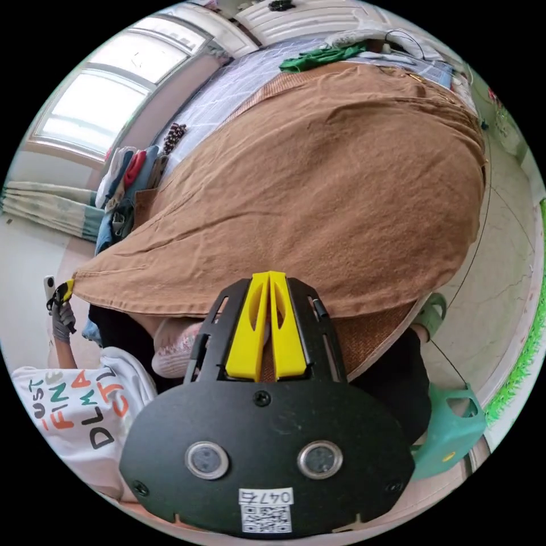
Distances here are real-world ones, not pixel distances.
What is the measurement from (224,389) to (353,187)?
21.5 cm

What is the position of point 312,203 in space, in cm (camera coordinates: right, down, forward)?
(4.7, -9.1, 18.2)

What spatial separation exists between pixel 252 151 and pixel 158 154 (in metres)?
0.74

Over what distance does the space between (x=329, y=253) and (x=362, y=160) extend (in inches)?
5.44

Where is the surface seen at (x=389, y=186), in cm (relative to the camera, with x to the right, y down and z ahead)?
(13.2, -10.3, 13.7)

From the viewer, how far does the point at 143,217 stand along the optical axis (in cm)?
50.6

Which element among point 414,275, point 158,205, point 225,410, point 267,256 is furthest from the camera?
point 158,205

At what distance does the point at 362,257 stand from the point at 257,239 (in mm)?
132

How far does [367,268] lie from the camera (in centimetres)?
13.9

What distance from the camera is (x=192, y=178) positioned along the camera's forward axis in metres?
0.35

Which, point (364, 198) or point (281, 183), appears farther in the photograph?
point (281, 183)

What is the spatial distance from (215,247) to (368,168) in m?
0.25

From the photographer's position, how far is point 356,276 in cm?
14.2

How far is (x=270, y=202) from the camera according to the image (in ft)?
0.70

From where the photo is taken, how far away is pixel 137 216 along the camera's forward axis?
49.6cm

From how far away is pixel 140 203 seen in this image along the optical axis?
0.48 m

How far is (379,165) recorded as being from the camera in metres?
0.14

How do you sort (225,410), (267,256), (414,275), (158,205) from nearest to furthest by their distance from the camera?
(225,410)
(414,275)
(267,256)
(158,205)

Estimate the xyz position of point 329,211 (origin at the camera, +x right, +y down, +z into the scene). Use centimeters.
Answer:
(6.3, -7.5, 17.0)

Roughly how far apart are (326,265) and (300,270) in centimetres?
2.9

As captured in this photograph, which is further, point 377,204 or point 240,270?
point 240,270

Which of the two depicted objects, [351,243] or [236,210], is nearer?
[351,243]

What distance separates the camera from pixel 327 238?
0.536 ft
